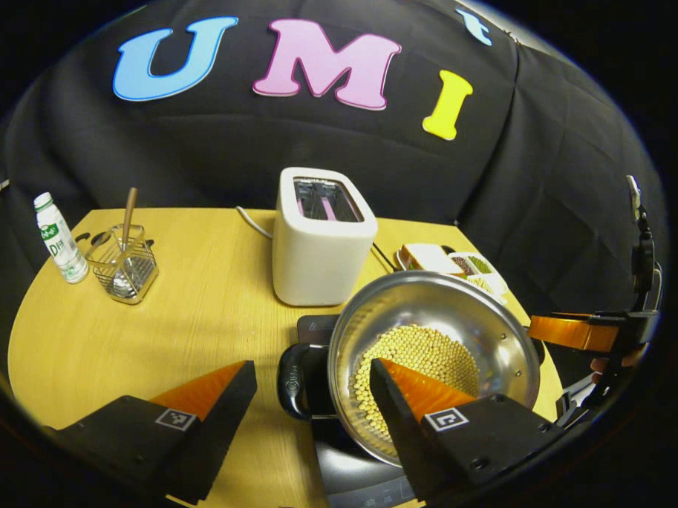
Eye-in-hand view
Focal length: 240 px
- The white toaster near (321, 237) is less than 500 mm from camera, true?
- yes
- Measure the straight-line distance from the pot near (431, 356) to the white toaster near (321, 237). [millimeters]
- I get 221 mm.
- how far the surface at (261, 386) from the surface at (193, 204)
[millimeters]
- Around 630 mm, point to point.
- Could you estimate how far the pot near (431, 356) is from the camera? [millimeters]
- About 267 mm.
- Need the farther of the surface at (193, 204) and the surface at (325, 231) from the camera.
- The surface at (193, 204).
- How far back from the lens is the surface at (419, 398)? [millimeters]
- 91 mm, roughly.
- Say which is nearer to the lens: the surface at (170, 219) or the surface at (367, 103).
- The surface at (170, 219), by the look of it.
